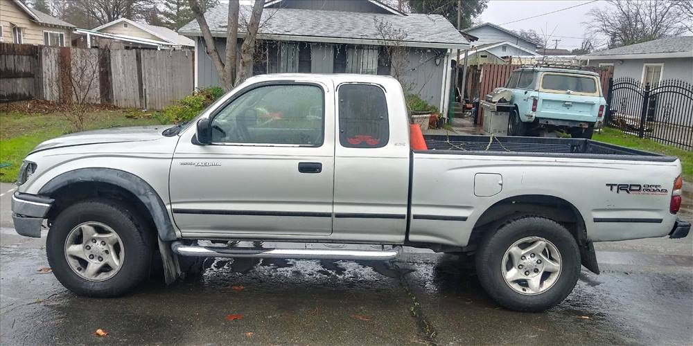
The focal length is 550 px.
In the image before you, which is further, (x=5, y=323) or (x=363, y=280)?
(x=363, y=280)

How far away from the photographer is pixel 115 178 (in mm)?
4352

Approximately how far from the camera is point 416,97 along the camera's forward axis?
16422mm

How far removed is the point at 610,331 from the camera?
4320 millimetres

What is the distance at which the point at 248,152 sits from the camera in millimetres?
4398

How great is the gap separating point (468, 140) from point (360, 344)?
9.18 feet

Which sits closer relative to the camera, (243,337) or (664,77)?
(243,337)

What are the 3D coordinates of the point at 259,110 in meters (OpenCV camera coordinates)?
(-0.72, -0.52, 4.57)

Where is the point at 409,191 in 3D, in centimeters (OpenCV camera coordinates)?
(50, 15, 440)

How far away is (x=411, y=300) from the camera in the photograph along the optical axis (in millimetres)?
4785

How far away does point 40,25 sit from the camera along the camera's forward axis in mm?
25828

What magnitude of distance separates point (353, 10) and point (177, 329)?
1795 cm

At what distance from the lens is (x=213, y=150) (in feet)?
14.4

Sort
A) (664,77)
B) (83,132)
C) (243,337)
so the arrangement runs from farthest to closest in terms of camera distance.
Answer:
(664,77), (83,132), (243,337)

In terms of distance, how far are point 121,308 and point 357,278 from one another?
82.8 inches

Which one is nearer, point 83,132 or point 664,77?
point 83,132

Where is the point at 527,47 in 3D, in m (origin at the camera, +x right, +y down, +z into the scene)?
(14.66, -10.22, 44.66)

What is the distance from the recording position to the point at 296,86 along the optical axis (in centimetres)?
459

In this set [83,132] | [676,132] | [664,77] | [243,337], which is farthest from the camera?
[664,77]

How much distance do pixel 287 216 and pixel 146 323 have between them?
134cm

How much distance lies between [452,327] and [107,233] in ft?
9.50

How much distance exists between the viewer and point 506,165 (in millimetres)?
4379

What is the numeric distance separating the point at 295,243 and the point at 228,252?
2.77 feet
